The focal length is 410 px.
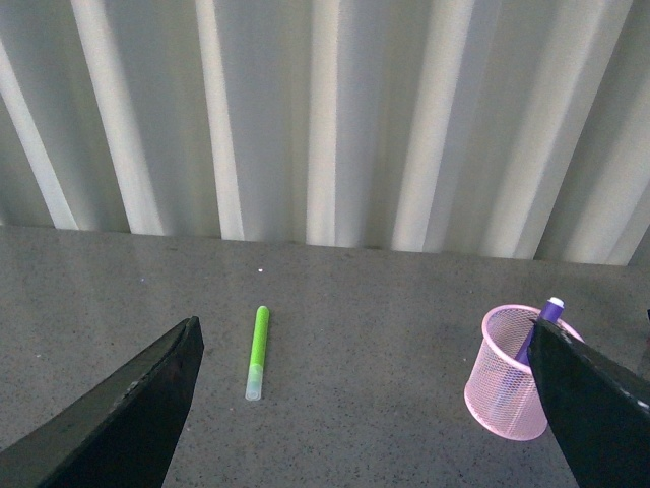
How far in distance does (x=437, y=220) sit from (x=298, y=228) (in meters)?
0.234

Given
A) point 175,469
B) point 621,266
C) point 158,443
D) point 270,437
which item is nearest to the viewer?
point 158,443

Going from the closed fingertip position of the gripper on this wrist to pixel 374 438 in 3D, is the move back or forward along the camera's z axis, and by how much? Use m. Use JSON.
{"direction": "forward", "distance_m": 0.277}

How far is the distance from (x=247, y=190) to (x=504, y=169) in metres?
0.401

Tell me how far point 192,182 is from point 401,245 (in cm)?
36.6

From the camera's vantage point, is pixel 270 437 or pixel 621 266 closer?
pixel 270 437

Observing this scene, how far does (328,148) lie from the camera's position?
1.901 ft

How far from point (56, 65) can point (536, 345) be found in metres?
0.700

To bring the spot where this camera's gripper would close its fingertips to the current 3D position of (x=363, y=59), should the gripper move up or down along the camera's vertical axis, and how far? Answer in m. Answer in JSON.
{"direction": "up", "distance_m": 0.266}

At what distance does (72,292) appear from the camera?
54.8cm

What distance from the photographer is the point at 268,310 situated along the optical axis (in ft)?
1.698

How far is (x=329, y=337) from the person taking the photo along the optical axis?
19.42 inches

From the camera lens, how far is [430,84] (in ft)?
1.762

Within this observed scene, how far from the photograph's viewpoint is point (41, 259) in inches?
24.12

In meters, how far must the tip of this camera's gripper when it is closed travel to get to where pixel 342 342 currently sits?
0.396

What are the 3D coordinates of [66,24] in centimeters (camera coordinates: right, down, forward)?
(-34.8, -30.3, 54.1)

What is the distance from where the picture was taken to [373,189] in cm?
64.7

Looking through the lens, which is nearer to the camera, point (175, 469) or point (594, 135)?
point (175, 469)

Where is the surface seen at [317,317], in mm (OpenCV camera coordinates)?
(-10, 87, 524)

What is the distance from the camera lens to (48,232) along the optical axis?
0.685 metres

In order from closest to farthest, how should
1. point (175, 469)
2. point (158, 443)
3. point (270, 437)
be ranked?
point (158, 443) → point (175, 469) → point (270, 437)

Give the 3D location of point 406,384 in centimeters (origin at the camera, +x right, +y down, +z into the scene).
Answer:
(8.8, 14.5, 43.6)

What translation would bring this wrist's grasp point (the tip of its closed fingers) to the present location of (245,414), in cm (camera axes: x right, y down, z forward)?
(-8.7, 13.9, 29.3)

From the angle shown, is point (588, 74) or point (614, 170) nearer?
point (588, 74)

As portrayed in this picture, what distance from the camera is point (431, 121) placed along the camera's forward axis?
558 mm

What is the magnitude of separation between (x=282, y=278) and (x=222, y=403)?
8.98 inches

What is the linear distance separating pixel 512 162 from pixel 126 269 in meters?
0.603
